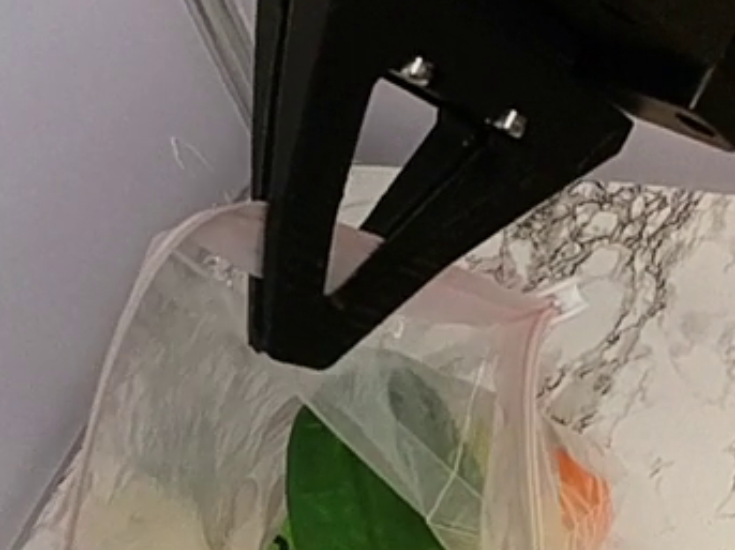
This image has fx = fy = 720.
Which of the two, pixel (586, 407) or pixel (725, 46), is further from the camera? Pixel (586, 407) lies farther out.
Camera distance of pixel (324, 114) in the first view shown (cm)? That's 11.3 centimetres.
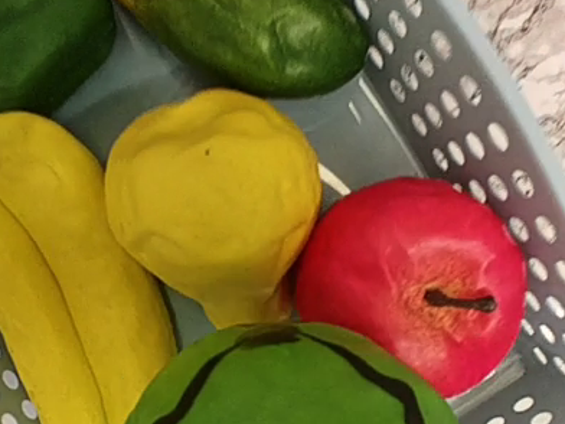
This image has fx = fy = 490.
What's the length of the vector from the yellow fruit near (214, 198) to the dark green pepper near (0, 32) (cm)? About 10.1 centimetres apart.
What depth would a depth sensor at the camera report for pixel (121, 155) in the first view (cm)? I'd say 61.5 centimetres.
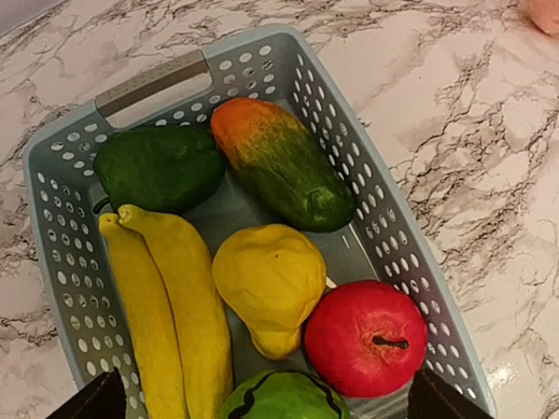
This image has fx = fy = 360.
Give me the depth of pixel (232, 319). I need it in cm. It's roughly 25.3 centimetres from the lens.
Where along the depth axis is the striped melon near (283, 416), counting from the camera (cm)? I'd estimate 17.0 centimetres.
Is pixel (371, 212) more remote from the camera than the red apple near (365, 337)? Yes.
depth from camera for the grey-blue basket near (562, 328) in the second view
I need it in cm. The depth is 14.0 centimetres.
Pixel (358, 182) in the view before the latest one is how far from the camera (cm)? The depth is 19.3 centimetres.
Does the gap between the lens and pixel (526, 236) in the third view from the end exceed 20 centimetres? Yes.
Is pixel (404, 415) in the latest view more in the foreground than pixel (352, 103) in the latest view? Yes.
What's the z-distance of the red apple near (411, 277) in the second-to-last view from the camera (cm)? The red apple near (411, 277) in the second-to-last view sits about 12.9 centimetres away.
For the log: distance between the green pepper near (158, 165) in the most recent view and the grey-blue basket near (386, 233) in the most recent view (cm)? Looks like 15.2 centimetres.
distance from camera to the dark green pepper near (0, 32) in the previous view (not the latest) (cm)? About 14.3 centimetres from the camera.
